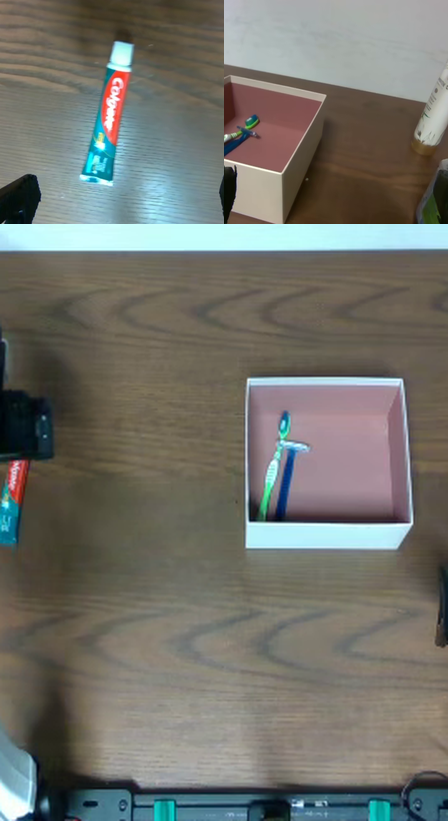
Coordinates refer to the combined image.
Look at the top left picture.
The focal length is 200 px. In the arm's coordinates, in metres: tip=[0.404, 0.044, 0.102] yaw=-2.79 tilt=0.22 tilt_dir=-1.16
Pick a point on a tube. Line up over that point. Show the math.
Tube: pixel (108, 115)
Going straight down, the gripper lands at: (125, 120)
Offset right in the image: about -0.015 m
Offset up in the image: about 0.009 m
Image right, in the arm's axes = (cos(yaw), sin(yaw)) = (cos(-2.79), sin(-2.79)) = (-0.939, -0.344)
Image up, in the arm's axes = (-sin(yaw), cos(yaw)) = (0.344, -0.939)
Move = offset right * image right + offset up * image up = -0.015 * (-0.939, -0.344) + 0.009 * (0.344, -0.939) = (0.017, -0.003) m
Target = tip + move = (0.404, 0.044) + (0.017, -0.003) = (0.421, 0.041) m
Length of the move = sqrt(0.017^2 + (-0.003)^2) = 0.017 m
Already lined up (within 0.02 m)? 0.017 < 0.02, so yes
